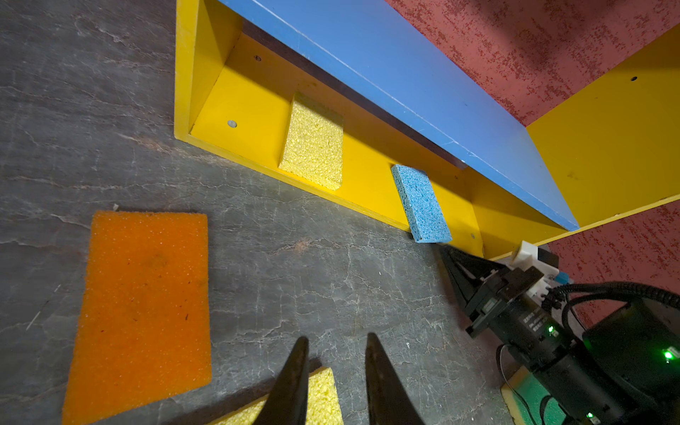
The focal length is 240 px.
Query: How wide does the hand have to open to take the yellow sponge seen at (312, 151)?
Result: 0.075 m
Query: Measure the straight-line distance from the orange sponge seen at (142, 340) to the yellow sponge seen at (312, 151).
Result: 0.219 m
